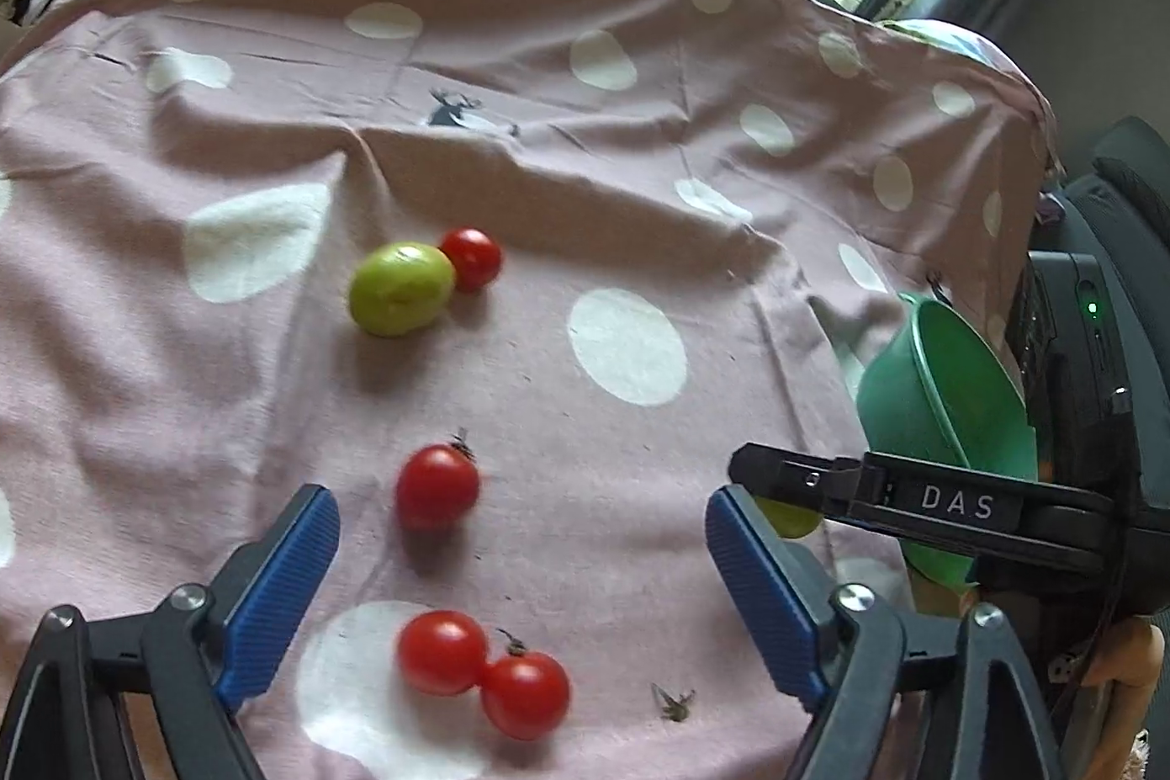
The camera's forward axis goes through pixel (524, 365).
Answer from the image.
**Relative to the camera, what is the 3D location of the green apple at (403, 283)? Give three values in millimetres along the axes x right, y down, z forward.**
(-48, -26, 190)

